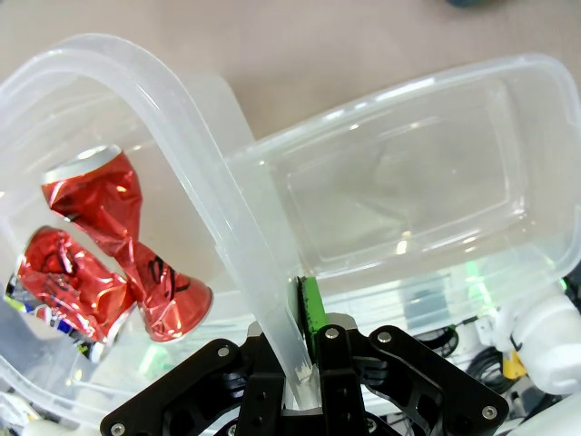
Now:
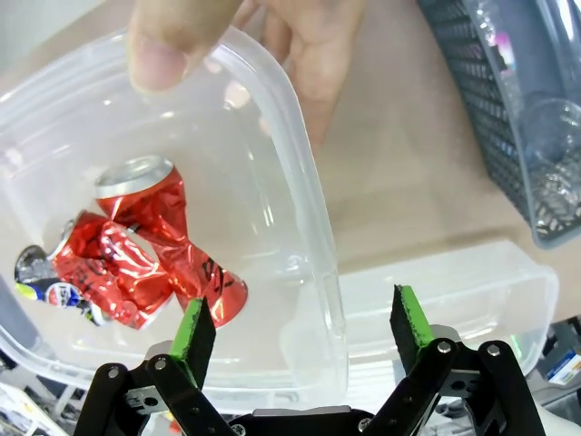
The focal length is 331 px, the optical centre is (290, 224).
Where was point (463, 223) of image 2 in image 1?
[432, 56]
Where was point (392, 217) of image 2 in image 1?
[340, 54]
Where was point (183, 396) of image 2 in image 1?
on the gripper
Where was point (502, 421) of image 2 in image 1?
on the gripper
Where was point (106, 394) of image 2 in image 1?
on the gripper
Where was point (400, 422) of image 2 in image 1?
on the gripper
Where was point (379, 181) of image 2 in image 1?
[313, 14]
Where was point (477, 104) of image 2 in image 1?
out of view
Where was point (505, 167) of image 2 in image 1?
out of view
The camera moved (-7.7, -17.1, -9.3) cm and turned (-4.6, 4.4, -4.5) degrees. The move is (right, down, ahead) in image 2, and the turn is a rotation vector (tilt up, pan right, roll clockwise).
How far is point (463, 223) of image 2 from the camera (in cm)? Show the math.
Match in image 1: (432, 56)
Lens distortion: too large to triangulate
Depth: about 35.8 cm
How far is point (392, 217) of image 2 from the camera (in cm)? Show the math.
Match in image 1: (340, 54)
Lens distortion: too large to triangulate
Depth: about 36.5 cm
